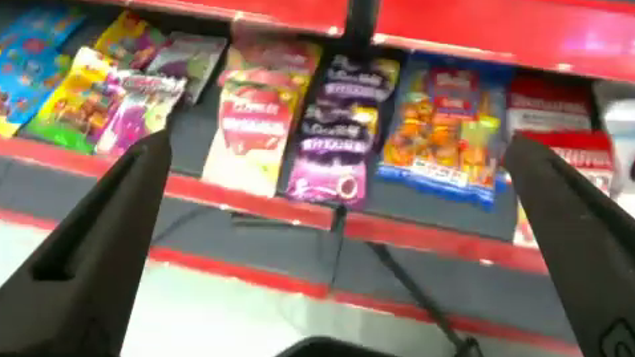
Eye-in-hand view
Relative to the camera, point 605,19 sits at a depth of 225 mm.
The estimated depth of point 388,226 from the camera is 596 mm.
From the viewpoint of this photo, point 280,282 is 976 mm away.
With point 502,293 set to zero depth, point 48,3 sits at -173 mm.
